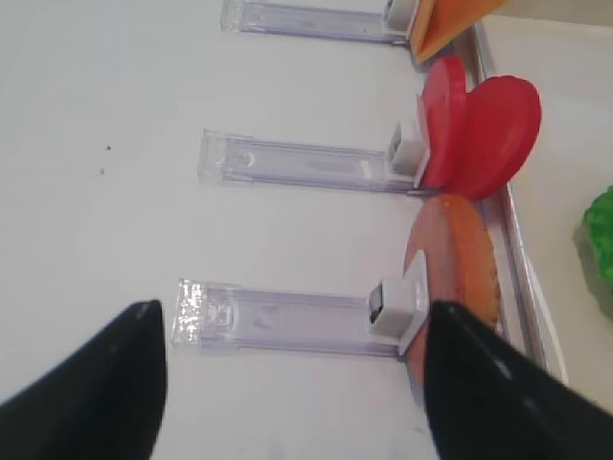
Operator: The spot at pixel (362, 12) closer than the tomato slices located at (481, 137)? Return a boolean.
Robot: false
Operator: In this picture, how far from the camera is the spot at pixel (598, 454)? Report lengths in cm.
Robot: Maybe 7 centimeters.
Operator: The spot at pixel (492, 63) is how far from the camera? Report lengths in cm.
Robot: About 46 centimeters.
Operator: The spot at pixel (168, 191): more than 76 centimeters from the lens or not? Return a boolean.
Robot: false
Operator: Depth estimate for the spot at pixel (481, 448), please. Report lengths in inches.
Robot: Close to 4 inches.
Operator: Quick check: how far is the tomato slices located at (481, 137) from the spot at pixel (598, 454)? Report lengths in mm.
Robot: Approximately 300 millimeters.
